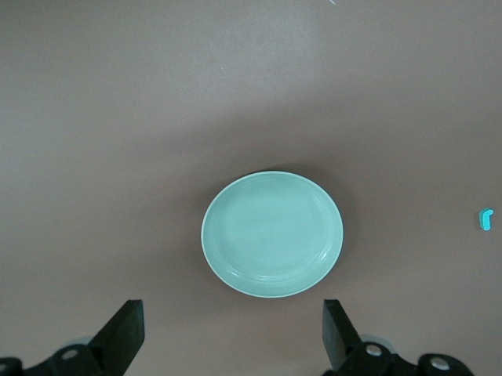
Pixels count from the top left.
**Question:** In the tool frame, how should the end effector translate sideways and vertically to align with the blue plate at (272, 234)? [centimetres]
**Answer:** Move 3.8 cm right and 2.5 cm down.

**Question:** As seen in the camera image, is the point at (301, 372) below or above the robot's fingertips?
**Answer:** The point at (301, 372) appears below the robot's fingertips in the camera image.

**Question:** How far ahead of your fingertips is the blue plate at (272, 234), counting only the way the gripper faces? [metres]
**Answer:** About 0.279 m.

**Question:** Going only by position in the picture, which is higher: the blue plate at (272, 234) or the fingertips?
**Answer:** In the picture, the blue plate at (272, 234) appears higher than the fingertips.

